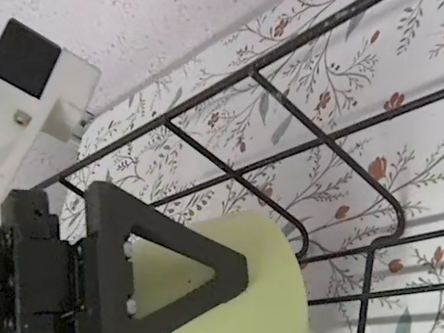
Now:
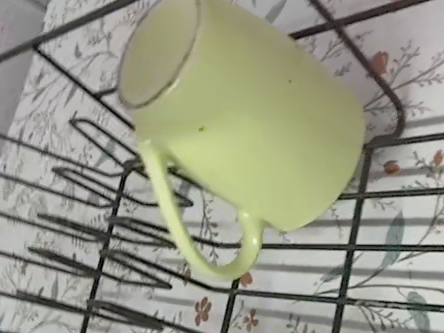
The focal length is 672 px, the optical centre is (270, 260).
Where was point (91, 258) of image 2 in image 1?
out of view
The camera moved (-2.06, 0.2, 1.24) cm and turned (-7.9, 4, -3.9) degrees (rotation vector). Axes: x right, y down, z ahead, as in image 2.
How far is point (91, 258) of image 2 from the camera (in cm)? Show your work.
Match in image 1: out of view, so can't triangulate
Estimated depth ≈ 54.2 cm
